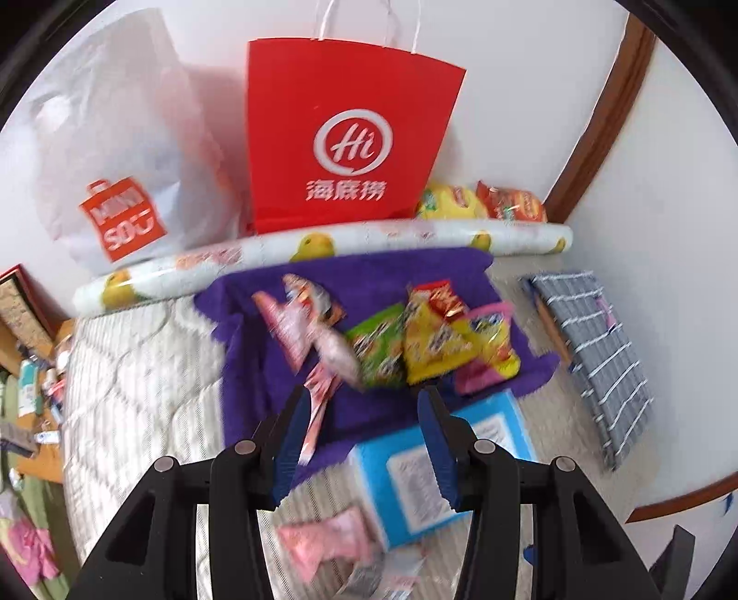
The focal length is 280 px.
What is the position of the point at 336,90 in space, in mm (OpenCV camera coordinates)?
(-26, -219, 203)

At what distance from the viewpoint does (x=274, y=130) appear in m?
0.23

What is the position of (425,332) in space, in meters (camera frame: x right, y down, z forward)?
(0.057, 0.011, 0.260)

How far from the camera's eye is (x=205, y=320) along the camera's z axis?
0.947 ft

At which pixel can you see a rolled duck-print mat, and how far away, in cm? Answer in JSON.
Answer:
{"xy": [322, 246], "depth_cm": 31.0}

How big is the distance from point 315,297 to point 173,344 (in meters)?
0.17

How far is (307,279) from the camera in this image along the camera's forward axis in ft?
1.05

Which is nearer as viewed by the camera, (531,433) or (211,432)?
(211,432)

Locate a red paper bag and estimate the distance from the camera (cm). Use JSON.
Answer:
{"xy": [341, 134], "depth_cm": 24.9}

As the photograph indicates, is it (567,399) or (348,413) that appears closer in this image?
(348,413)

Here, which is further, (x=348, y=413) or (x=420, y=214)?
(x=420, y=214)

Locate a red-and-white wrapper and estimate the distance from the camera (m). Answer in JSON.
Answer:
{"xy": [318, 410], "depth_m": 0.226}

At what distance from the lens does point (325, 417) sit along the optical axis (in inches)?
9.95

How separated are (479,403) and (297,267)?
23.7 cm

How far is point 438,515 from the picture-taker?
0.561 ft

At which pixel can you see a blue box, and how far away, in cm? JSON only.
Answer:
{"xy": [377, 479], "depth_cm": 18.0}

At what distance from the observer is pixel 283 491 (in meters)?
0.07

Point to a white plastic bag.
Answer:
(120,153)

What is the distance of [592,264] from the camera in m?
0.53

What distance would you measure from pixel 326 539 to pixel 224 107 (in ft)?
1.59

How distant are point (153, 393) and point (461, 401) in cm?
31.7

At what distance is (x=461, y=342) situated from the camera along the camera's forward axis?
0.26m

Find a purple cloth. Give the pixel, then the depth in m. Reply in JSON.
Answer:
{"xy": [258, 378], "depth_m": 0.255}
